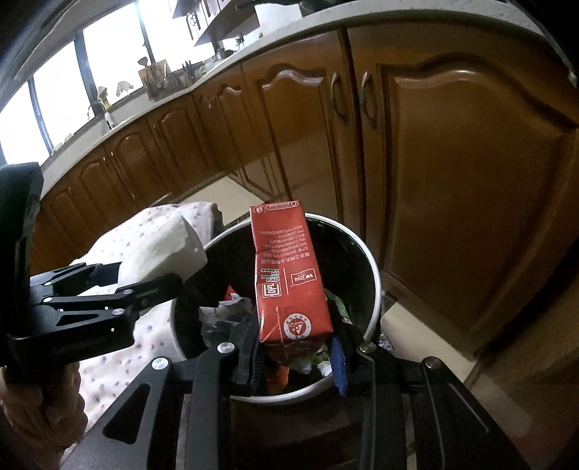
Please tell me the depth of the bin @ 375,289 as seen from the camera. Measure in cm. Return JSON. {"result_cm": 17}
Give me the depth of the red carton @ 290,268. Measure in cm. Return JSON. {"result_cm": 11}
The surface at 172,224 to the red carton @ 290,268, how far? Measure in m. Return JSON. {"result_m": 0.11}
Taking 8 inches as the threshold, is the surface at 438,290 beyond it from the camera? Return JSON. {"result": true}
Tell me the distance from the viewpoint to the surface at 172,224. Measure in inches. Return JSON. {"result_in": 6}
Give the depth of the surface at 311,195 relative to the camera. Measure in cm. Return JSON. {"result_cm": 73}
